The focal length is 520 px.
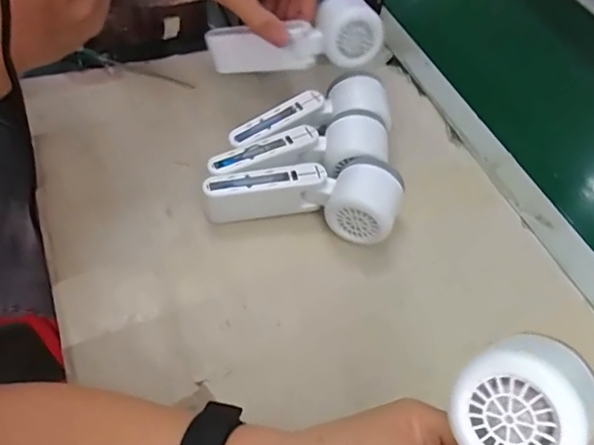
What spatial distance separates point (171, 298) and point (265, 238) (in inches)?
3.76

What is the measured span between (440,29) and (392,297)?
55.78 inches

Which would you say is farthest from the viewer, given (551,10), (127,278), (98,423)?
(551,10)

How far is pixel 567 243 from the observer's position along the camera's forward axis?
0.465 meters

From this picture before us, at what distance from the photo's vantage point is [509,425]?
22.1 centimetres

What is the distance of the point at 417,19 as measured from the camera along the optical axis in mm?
1630

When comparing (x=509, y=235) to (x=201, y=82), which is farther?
(x=201, y=82)

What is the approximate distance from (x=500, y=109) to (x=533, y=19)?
29.6cm

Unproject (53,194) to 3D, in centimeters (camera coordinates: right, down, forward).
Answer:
(-20.8, -2.3, 44.5)

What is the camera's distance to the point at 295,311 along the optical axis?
411mm

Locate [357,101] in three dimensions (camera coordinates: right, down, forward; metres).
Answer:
(0.057, -0.115, 0.490)

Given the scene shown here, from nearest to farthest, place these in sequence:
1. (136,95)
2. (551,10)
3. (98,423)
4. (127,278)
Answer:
1. (98,423)
2. (127,278)
3. (136,95)
4. (551,10)

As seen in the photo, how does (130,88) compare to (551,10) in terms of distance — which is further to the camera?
(551,10)

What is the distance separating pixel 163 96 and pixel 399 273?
295mm

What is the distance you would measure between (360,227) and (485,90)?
1.430 meters

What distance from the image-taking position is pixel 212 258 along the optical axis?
16.77 inches

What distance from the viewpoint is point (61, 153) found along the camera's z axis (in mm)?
472

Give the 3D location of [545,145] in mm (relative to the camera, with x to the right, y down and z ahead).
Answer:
(837, -260, 1725)

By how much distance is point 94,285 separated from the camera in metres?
0.400

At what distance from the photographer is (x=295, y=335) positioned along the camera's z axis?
40.3cm

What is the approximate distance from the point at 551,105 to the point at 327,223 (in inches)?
57.17

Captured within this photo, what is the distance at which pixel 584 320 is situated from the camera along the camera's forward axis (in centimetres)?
41.6

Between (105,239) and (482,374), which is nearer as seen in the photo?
(482,374)
